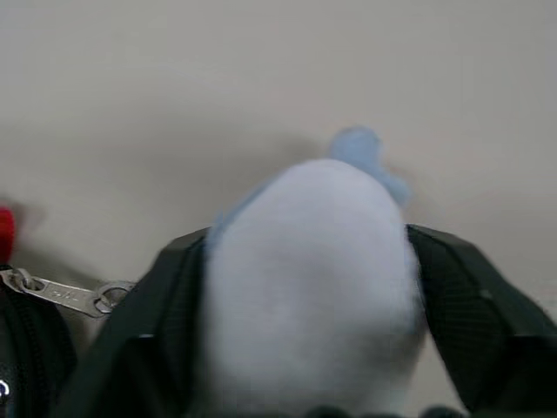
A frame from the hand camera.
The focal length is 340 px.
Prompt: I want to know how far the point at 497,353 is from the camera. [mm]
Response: 63

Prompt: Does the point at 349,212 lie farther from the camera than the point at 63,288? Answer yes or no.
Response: no

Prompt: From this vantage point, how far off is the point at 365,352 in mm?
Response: 71

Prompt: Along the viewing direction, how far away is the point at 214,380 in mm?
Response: 71

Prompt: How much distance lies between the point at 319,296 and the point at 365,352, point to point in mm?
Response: 15

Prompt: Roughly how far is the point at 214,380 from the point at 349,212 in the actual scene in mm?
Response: 46

